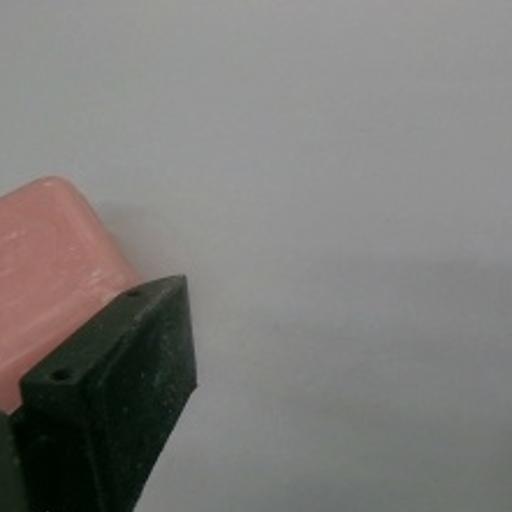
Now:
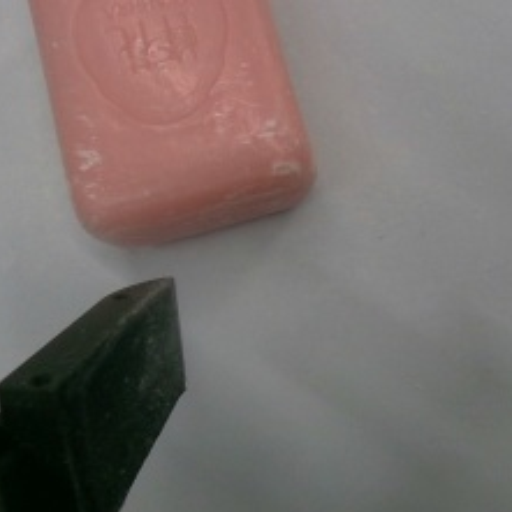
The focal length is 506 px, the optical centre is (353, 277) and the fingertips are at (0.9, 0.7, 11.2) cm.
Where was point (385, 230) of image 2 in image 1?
[243, 339]
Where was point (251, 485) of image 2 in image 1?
out of view
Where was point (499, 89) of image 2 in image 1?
[303, 216]
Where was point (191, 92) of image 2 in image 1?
[32, 281]
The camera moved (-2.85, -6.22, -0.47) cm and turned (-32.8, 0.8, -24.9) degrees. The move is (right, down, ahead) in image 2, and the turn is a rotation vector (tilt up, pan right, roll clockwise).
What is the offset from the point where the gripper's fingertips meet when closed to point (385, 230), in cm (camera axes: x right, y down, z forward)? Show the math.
In image 1: (243, 339)
Lens distortion: small
Corrected for the turn = (243, 339) rotated by (32.8, -0.8, 24.9) degrees = (272, -23)
Disparity in y = -23 - 230 = -253 px
Pixels from centre = -23 - 277 = -300 px
Depth = (focal length · move down - pixels from centre · move ahead) / disparity = (506 · (-6.22) - (-300) · (-0.47)) / (-253) = (-3147.32 - 141) / (-253) = -3288.32 / (-253) = 13.0 cm
Right of the camera = (x - centre x) · depth / focal length = (385 - 353) · 13.0 / 506 = 0.8 cm
Down from the camera = (y - centre y) · depth / focal length = (230 - 277) · 13.0 / 506 = -1.2 cm
Offset = (right, down, depth) - fingertips = (0.8, -1.2, 13.0) - (0.9, 0.7, 11.2) = (-0.1, -1.9, 1.8) cm
Is that point where the fingertips would close? no
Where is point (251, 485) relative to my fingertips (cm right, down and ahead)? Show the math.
In image 1: out of view, so can't triangulate
Estimated depth ≈ 11.9 cm
Right of the camera = (x - centre x) · depth / focal length = (251 - 353) · 11.9 / 506 = -2.4 cm
Down from the camera = (y - centre y) · depth / focal length = (485 - 277) · 11.9 / 506 = 4.9 cm
Offset = (right, down, depth) - fingertips = (-2.4, 4.9, 11.9) - (0.9, 0.7, 11.2) = (-3.3, 4.2, 0.7) cm
Is that point where the fingertips would close? no
